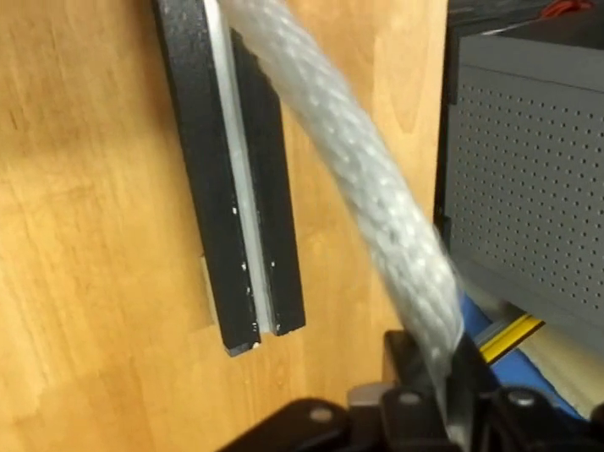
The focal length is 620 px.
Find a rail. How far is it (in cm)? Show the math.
Pixel: (207, 170)
Opposite edges: (188, 179), (286, 159)
Size in pixels = sqrt((286 - 188)^2 + (179 - 159)^2) = 100 px
Real size ≈ 6.8 cm
Depth = focal length * real size / size in pixels = 620 * 6.8 / 100 = 42.2 cm
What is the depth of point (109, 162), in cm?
42.1
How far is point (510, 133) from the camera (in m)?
1.153
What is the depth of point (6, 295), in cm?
42.4
